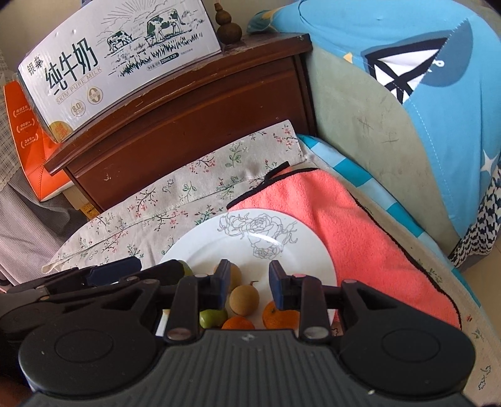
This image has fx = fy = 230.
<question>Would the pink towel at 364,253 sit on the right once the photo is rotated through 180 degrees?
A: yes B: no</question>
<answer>B</answer>
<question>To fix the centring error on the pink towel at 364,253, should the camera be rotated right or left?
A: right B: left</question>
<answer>A</answer>
